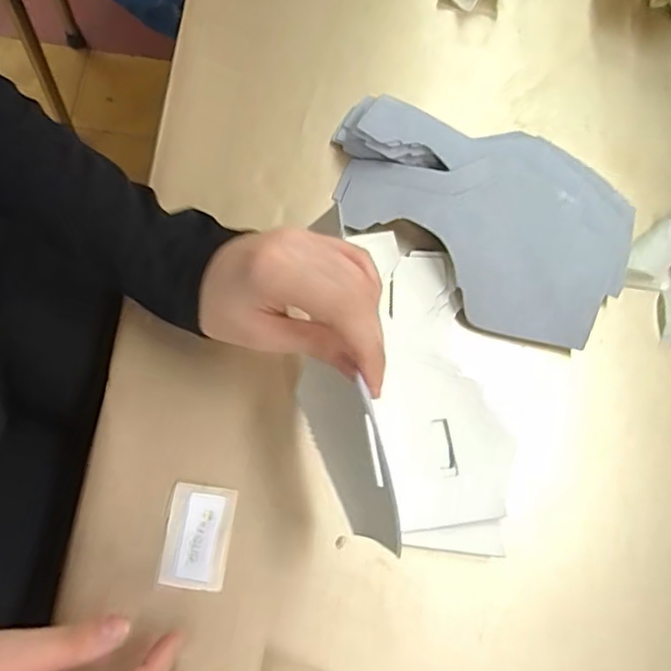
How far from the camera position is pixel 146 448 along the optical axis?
346mm

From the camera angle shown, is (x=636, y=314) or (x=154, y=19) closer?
(x=636, y=314)

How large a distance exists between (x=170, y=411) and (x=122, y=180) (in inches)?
5.54

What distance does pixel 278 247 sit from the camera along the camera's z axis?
264 millimetres

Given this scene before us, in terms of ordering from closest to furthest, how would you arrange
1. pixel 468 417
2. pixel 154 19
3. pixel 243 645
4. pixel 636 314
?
pixel 243 645
pixel 468 417
pixel 636 314
pixel 154 19

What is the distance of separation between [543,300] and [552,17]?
0.806 ft

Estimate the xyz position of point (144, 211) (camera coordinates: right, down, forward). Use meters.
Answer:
(-0.106, -0.069, 0.312)

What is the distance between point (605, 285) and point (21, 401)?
0.43m

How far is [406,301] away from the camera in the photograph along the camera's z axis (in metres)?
0.38

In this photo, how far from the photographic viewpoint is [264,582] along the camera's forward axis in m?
0.34

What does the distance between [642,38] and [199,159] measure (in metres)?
0.36

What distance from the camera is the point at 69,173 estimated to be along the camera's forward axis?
31.8 centimetres

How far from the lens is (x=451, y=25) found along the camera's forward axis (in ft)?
1.45

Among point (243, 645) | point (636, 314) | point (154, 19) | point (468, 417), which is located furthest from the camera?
point (154, 19)

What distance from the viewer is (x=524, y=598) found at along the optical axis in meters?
0.35

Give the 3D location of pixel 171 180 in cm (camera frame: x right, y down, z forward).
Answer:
(-11.6, -10.9, 39.6)

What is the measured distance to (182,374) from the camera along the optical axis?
360 millimetres

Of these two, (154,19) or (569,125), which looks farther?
(154,19)

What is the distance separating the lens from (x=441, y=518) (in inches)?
13.69

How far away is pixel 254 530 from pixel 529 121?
350 millimetres

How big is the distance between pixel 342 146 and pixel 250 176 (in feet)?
0.23

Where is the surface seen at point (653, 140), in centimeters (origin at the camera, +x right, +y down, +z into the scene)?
(23.8, -14.6, 43.3)

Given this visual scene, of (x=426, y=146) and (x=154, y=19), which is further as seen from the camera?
(x=154, y=19)
